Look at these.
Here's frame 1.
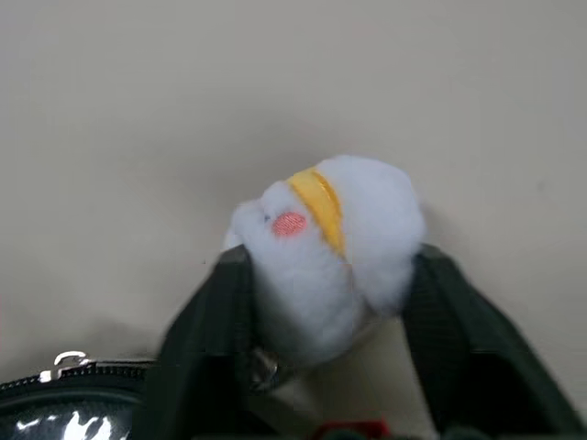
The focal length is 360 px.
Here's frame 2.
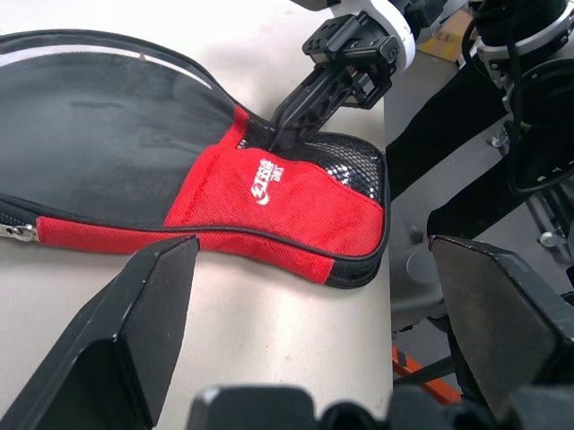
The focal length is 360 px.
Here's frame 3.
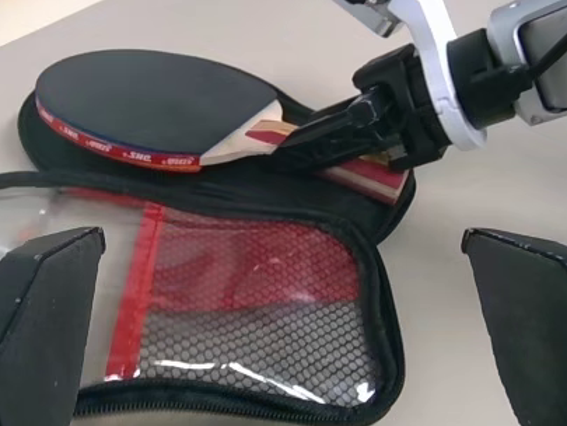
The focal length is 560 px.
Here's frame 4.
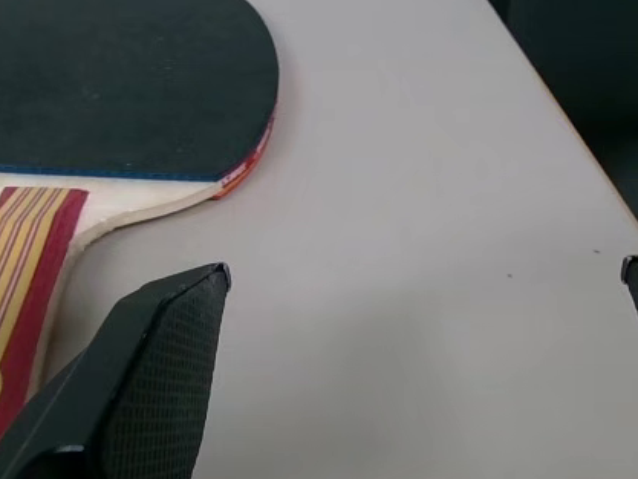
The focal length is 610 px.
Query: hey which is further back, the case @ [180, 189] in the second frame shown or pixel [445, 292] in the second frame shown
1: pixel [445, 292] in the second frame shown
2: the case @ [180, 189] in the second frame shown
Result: 2
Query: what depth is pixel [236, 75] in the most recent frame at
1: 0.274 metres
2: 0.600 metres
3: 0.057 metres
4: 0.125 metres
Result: 1
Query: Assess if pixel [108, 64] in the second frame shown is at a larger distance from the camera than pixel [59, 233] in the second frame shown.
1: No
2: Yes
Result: 2
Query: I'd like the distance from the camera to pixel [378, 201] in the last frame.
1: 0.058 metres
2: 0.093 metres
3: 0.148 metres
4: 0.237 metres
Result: 4
